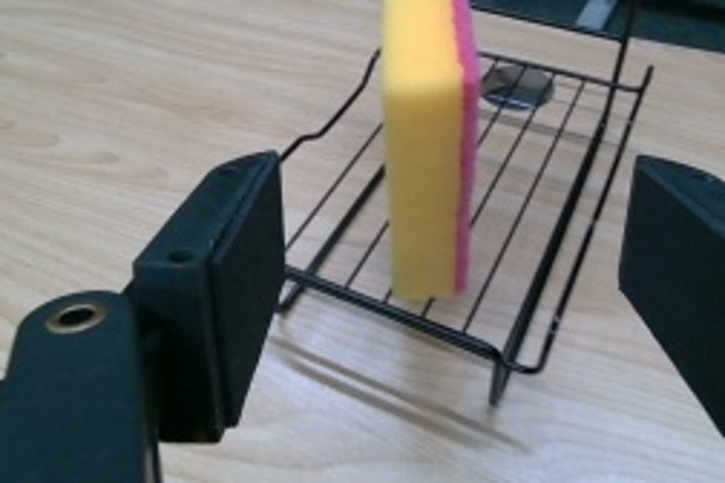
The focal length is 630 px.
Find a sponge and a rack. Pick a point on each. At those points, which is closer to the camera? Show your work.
Sponge: at (430, 58), depth ≈ 19.2 cm
Rack: at (556, 116), depth ≈ 39.2 cm
Depths: 19.2 < 39.2
Answer: sponge
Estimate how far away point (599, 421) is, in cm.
25.3
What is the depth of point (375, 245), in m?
0.33
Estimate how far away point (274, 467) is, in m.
0.25
